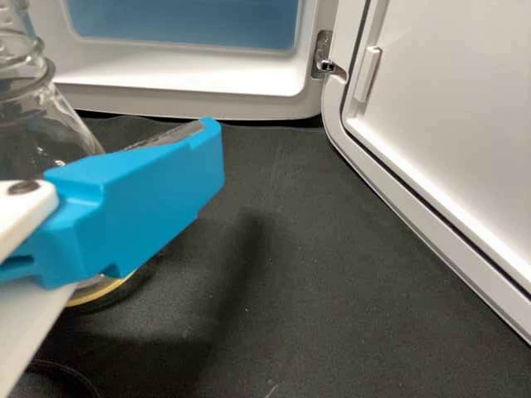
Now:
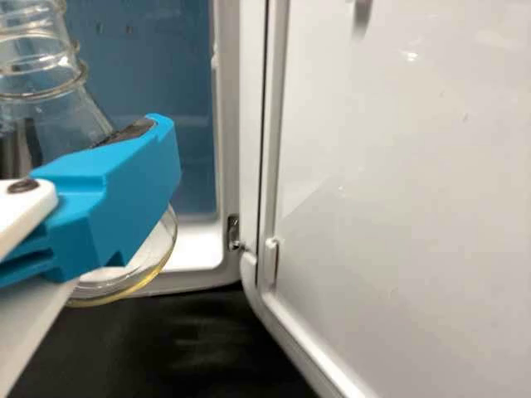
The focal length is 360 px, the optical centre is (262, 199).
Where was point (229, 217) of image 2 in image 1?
[319, 34]
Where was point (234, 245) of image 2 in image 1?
[323, 64]
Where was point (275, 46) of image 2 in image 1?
out of view
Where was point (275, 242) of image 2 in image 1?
[378, 50]
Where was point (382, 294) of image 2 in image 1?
[525, 69]
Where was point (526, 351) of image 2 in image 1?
out of view
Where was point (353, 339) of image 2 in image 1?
[463, 138]
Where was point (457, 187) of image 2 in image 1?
out of view
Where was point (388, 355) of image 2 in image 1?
[511, 142]
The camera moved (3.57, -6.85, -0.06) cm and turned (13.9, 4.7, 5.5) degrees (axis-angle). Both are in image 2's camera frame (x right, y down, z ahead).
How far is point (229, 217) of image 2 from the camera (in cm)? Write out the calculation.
Match in image 1: (319, 34)
Lens distortion: small
Without the rotation = (319, 34) rotated by (-13.9, -4.7, -5.5) degrees = (275, 129)
Parallax in y = 129 − 217 = -88 px
Pixels from centre = 129 − 199 = -70 px
Depth = (focal length × move down − pixels from centre × move ahead) / parallax = (360 × (-6.85) − (-70) × (-0.06)) / (-88) = (-2466 − 4.2) / (-88) = -2470.2 / (-88) = 28.1 cm
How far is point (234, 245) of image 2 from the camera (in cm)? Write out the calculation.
Match in image 1: (323, 64)
Lens distortion: small
Without the rotation = (323, 64) rotated by (-13.9, -4.7, -5.5) degrees = (282, 154)
Parallax in y = 154 − 245 = -91 px
Pixels from centre = 154 − 199 = -45 px
Depth = (focal length × move down − pixels from centre × move ahead) / parallax = (360 × (-6.85) − (-45) × (-0.06)) / (-91) = (-2466 − 2.7) / (-91) = -2468.7 / (-91) = 27.1 cm
